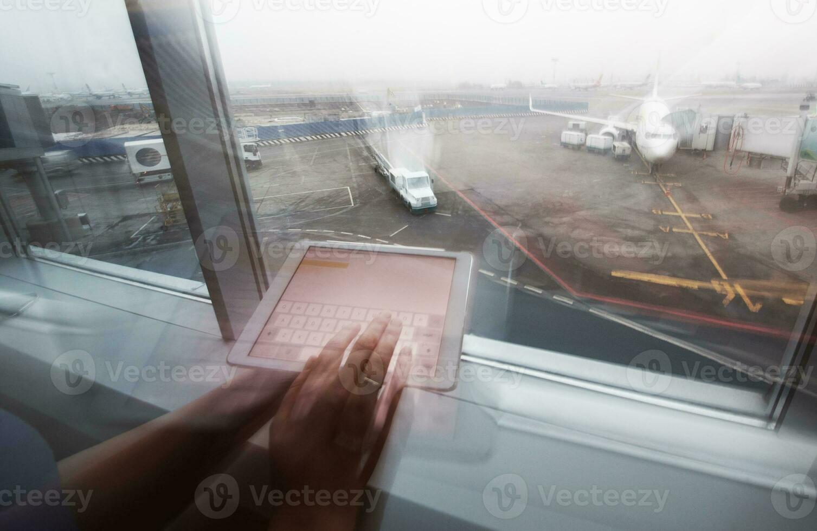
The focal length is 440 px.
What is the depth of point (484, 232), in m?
0.512
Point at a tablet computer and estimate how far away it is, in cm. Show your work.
Location: (360, 298)
Endpoints: (252, 315), (470, 298)
Span in the image = sqrt((470 - 252)^2 + (315 - 298)^2) = 219 px
Actual span ≈ 23.5 cm
Depth = focal length * actual span / span in the image = 440 * 23.5 / 219 = 47.2 cm
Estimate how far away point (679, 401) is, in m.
0.501
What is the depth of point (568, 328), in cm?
52.3
